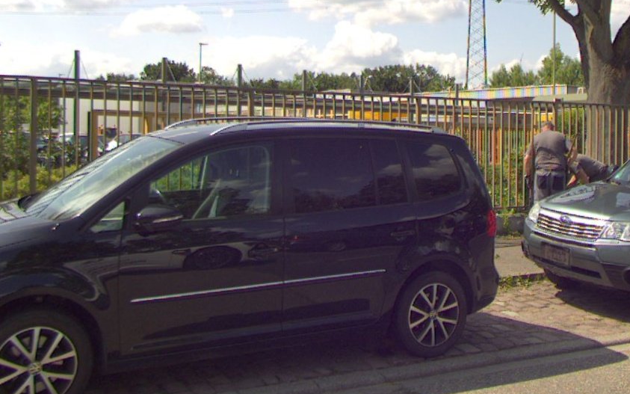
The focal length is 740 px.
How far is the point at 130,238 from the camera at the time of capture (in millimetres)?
4338

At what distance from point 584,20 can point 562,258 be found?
7.68 metres

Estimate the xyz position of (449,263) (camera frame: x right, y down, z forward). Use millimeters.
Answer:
(1044, 486, 5699)

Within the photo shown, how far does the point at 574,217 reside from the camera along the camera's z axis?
6.80 m

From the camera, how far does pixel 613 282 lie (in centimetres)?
742

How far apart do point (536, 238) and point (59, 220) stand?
4.46 m

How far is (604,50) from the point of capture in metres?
12.9

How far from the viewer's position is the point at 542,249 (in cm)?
691

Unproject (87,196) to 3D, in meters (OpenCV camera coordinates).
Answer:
(-1.30, -0.01, 4.30)

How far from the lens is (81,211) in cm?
428

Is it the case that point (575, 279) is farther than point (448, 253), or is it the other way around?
point (575, 279)

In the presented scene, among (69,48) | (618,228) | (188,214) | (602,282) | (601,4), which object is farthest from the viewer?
(69,48)

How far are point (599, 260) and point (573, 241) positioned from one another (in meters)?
0.29

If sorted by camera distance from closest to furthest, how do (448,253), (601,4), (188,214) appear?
(188,214), (448,253), (601,4)

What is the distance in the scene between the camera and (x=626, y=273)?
6.35m

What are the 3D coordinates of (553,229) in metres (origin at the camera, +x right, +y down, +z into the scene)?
(2.23, 0.28, 6.80)

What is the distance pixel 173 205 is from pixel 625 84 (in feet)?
35.2

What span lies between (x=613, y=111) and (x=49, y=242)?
36.5ft

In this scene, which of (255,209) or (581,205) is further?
(581,205)

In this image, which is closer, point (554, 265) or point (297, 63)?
point (554, 265)

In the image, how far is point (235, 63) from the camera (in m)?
22.5

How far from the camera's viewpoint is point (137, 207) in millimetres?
4388

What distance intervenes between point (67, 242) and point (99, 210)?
0.91 feet
